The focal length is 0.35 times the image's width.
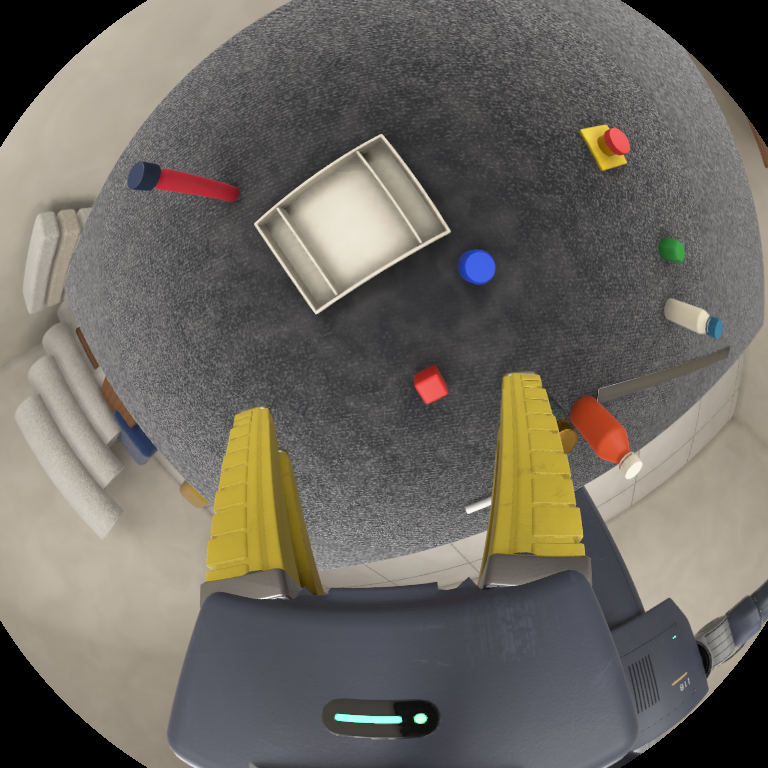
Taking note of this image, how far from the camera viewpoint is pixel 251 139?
0.221 meters

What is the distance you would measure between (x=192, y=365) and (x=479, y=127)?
53.9cm

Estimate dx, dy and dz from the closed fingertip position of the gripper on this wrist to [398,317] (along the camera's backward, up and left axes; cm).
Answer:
(-17.9, 10.2, -1.5)

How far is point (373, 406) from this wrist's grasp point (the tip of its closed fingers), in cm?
23.8

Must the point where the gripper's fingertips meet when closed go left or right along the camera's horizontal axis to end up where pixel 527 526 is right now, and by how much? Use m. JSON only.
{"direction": "right", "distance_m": 0.033}

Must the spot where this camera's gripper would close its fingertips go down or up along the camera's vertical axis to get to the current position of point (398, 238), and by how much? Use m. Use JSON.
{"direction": "up", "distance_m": 0.186}

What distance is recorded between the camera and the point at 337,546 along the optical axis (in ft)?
1.859

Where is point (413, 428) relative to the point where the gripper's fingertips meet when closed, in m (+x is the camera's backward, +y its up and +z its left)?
(-0.249, -0.044, -0.041)

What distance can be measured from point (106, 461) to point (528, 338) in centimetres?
199.1

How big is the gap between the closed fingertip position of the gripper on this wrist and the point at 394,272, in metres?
0.217

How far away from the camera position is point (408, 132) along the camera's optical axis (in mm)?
219

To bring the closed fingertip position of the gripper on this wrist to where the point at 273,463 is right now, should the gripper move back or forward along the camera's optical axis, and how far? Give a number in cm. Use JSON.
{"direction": "back", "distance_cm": 4.8}

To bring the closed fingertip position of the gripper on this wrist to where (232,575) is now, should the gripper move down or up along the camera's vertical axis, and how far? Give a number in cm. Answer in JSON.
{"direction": "down", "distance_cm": 2.8}

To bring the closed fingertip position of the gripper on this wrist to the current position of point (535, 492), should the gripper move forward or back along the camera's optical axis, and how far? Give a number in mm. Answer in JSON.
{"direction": "back", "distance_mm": 83}

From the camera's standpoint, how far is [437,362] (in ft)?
1.137

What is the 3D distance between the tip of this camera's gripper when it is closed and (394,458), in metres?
0.295

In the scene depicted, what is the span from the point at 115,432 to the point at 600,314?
7.092 feet

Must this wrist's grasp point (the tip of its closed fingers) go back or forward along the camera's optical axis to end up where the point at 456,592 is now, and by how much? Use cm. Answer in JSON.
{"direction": "back", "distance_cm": 10.1}

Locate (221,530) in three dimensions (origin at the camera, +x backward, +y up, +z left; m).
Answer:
(-0.063, -0.044, 0.049)

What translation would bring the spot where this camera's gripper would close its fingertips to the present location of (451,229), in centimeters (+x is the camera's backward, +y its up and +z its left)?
(-12.7, 19.9, -7.5)
